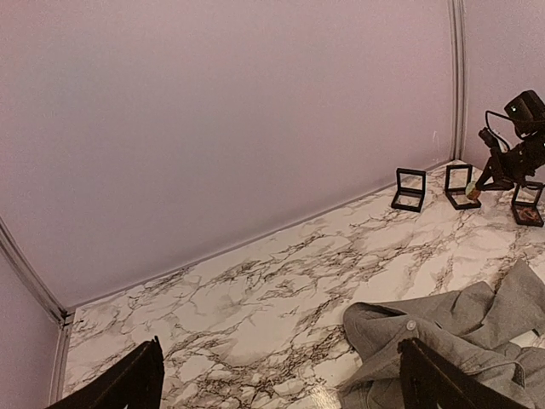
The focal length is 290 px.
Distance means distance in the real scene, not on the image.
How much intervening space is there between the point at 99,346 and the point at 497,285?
71.4 cm

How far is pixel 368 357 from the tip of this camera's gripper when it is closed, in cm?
29.8

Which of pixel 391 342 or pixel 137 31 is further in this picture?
pixel 137 31

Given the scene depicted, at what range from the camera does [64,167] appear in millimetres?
428

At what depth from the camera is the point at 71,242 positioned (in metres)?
0.488

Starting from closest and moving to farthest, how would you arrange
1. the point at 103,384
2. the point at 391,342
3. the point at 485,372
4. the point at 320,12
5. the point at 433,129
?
1. the point at 103,384
2. the point at 485,372
3. the point at 391,342
4. the point at 320,12
5. the point at 433,129

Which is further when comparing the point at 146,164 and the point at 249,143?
the point at 249,143

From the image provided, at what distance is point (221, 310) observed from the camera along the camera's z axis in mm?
465

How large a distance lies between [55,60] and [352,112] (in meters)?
0.607

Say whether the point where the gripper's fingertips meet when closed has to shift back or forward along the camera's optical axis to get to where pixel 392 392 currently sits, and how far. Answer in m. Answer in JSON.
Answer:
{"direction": "forward", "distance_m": 0.180}

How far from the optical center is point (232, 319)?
0.443 m

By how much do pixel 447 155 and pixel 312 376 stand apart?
76.9 centimetres

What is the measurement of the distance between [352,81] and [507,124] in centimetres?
46.2

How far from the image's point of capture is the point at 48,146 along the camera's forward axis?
1.313 ft

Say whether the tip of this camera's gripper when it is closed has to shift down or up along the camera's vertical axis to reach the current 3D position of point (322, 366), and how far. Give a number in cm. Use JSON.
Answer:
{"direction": "down", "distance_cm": 15.8}

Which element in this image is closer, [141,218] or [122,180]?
[122,180]

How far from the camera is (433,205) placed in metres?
0.594

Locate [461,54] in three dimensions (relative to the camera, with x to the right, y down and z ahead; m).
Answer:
(0.521, -0.441, 0.616)

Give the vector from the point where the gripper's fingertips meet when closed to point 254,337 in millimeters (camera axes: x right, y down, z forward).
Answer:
(-37, 141, 315)

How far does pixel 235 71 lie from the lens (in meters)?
0.479

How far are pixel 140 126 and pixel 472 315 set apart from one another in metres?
0.618

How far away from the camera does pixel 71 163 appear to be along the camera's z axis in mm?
431

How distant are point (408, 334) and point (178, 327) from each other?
1.187 ft

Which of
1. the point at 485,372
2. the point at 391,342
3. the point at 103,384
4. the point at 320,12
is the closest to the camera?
the point at 103,384

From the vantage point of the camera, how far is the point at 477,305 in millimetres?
340

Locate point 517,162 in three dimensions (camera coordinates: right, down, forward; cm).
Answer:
(43.4, -8.7, 39.2)

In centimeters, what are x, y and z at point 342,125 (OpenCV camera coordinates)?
(14.3, -18.7, 60.8)
